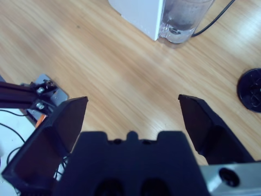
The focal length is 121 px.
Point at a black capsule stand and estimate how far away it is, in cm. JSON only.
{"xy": [252, 90], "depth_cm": 28.4}
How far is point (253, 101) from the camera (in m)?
0.283
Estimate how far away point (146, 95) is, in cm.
32.0
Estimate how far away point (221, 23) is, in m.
0.311
